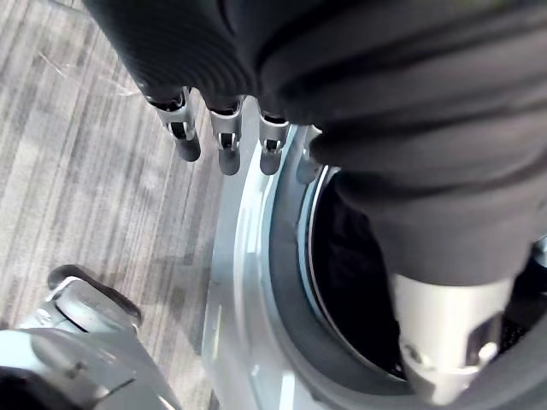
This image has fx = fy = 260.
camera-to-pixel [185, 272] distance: 549 mm
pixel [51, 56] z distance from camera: 496 mm
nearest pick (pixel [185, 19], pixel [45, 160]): pixel [185, 19]
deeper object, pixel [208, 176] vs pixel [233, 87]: pixel [208, 176]
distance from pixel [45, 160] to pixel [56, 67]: 186 mm
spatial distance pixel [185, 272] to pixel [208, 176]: 215 mm
